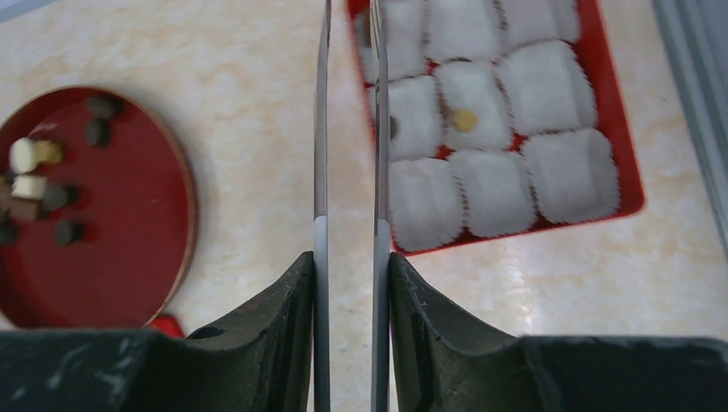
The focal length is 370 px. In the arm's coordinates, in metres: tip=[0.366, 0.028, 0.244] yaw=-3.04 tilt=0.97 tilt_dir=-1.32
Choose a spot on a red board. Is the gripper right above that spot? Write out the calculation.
Red board: pixel (100, 282)
Where the gripper would land: (404, 247)
Offset right in the image: about -0.358 m
Offset up in the image: about -0.046 m
Image right, in the arm's axes = (cos(yaw), sin(yaw)) = (cos(-3.04), sin(-3.04)) = (-0.995, -0.101)
Image up, in the arm's axes = (-sin(yaw), cos(yaw)) = (0.101, -0.995)
Move = offset right * image right + offset up * image up = -0.358 * (-0.995, -0.101) + (-0.046) * (0.101, -0.995) = (0.352, 0.082) m
Goal = tip + move = (0.366, 0.028) + (0.352, 0.082) = (0.718, 0.110) m
Distance to move = sqrt(0.352^2 + 0.082^2) = 0.361 m
Lined up (within 0.02 m)? 0.361 >= 0.02, so no
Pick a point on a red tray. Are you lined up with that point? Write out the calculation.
Red tray: pixel (592, 47)
Where the gripper would land: (404, 247)
Offset right in the image: about 0.165 m
Offset up in the image: about 0.170 m
Image right, in the arm's axes = (cos(yaw), sin(yaw)) = (cos(-3.04), sin(-3.04)) = (-0.995, -0.101)
Image up, in the arm's axes = (-sin(yaw), cos(yaw)) = (0.101, -0.995)
Move = offset right * image right + offset up * image up = 0.165 * (-0.995, -0.101) + 0.170 * (0.101, -0.995) = (-0.147, -0.186) m
Goal = tip + move = (0.366, 0.028) + (-0.147, -0.186) = (0.219, -0.158) m
Distance to move = sqrt((-0.147)^2 + (-0.186)^2) = 0.237 m
Lined up (within 0.02 m)? 0.237 >= 0.02, so no
